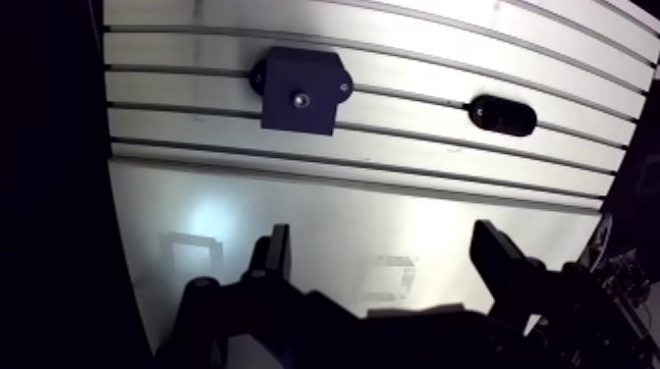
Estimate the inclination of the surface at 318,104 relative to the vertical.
90°
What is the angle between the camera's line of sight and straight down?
28°
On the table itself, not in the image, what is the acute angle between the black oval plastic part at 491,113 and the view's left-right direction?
5°
